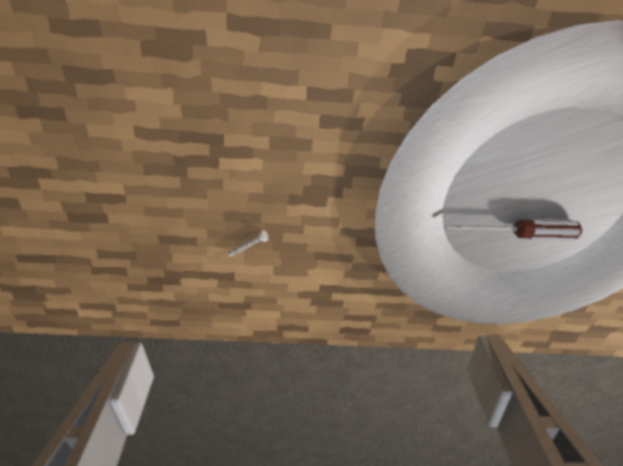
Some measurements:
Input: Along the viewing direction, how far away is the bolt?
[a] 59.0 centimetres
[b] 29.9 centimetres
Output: b
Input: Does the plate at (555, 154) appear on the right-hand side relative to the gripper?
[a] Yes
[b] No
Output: a
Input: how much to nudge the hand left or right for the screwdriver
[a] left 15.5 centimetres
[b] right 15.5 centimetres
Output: b
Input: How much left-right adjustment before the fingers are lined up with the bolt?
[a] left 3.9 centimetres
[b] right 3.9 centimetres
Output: a
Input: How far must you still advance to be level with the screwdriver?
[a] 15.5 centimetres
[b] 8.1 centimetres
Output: a
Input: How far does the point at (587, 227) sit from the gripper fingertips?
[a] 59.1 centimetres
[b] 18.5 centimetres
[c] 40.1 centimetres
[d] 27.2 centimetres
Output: d
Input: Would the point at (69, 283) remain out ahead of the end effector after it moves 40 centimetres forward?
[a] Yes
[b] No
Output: b
